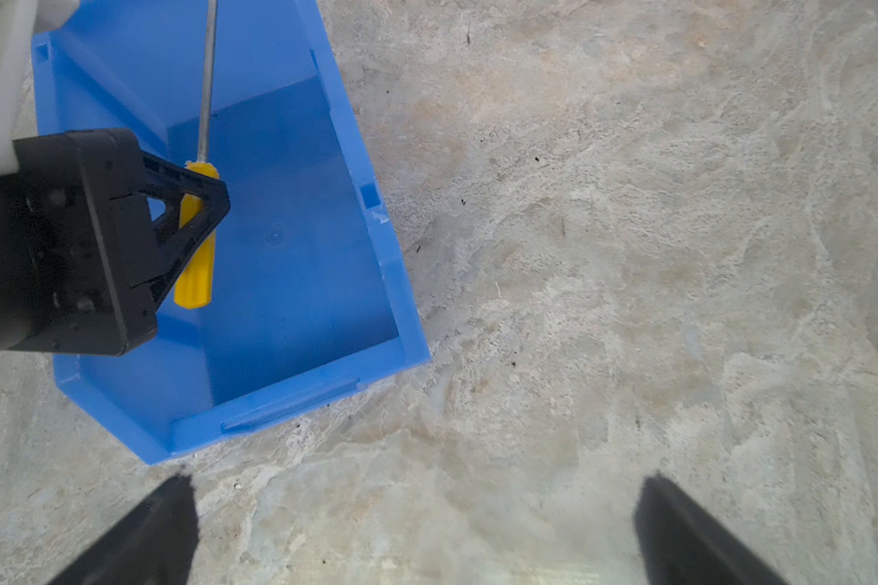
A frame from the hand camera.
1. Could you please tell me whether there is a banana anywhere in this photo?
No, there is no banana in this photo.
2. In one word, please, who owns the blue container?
Unknown
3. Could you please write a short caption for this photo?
A black robotic gripper holds a yellow-handled tool over a blue bin on a rough, greyish surface.
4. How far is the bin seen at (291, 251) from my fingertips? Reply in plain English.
About 0.247 m straight-line.
